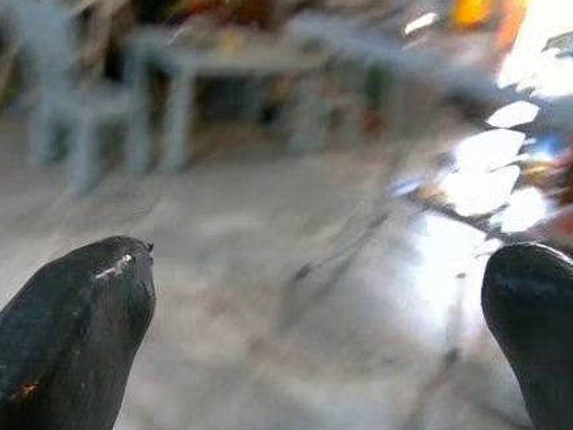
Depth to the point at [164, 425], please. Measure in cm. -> About 104.8cm.
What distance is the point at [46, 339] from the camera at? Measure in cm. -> I'd estimate 6.3cm.
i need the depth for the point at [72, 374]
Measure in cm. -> 6.6cm.
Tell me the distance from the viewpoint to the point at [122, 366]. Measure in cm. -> Roughly 9.0cm from the viewpoint.
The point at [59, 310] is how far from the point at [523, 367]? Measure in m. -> About 0.079m apart.
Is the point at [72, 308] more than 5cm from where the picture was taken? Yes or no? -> Yes
